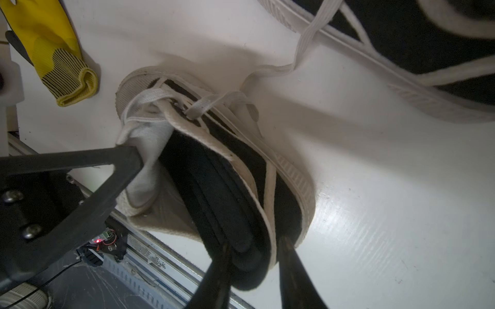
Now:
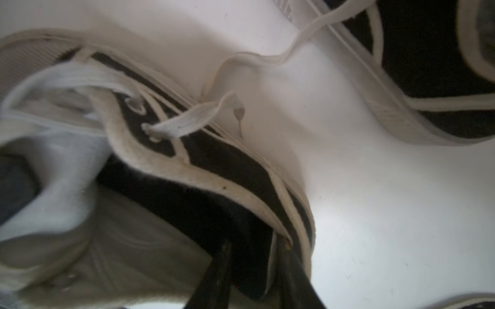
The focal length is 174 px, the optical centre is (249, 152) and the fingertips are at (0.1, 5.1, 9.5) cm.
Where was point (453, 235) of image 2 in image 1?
out of view
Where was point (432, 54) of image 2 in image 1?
[411, 32]
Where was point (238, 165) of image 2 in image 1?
[245, 153]
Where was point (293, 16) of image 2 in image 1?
[294, 28]
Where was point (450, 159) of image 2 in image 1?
out of view
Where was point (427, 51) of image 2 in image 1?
[404, 30]
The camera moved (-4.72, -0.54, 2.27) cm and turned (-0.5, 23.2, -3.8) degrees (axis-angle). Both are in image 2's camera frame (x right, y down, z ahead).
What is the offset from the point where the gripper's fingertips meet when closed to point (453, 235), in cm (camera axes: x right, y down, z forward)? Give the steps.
In image 1: out of view, so can't triangulate
Depth by eye: about 18.2 cm
Right of the camera: about 21.4 cm
Down from the camera: about 8.2 cm
Offset = (right, down, depth) - fingertips = (21.4, 8.2, 18.2) - (0.1, 5.1, 9.5) = (21.3, 3.1, 8.7) cm
Between the fingers? no
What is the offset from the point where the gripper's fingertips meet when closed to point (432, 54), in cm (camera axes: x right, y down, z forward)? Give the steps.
In image 1: (411, 32)
Lens distortion: small
Without the rotation = (411, 32) rotated by (0.5, -23.2, 3.8) degrees = (317, 64)
Shift in x = 317 - 432 = -115 px
Pixels from centre = 317 - 249 = 68 px
Depth = (focal length * move right - pixels from centre * move ahead) / shift = (174 * (-4.72) - 68 * 2.27) / (-115) = (-821.28 - 154.36) / (-115) = -975.64 / (-115) = 8.5 cm
Right of the camera: about 9.0 cm
Down from the camera: about -4.5 cm
Offset = (right, down, depth) - fingertips = (9.0, -4.5, 8.5) - (0.1, 5.1, 9.5) = (8.9, -9.6, -1.0) cm
Between the fingers? no
